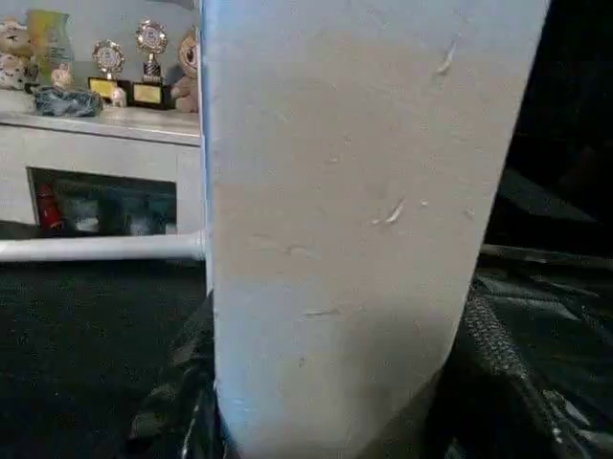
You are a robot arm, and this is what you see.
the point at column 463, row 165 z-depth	2.2 in
